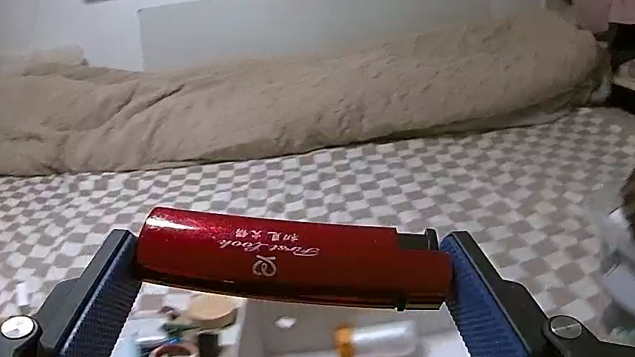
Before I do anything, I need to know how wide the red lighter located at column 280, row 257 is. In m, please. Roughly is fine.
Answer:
Best guess: 0.02 meters.
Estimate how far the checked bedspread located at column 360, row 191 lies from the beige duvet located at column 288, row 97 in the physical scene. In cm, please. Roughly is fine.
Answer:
I get 35 centimeters.
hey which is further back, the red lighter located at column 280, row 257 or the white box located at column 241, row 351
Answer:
I think the white box.
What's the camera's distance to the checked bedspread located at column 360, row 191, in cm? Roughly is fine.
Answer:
That's 86 centimeters.
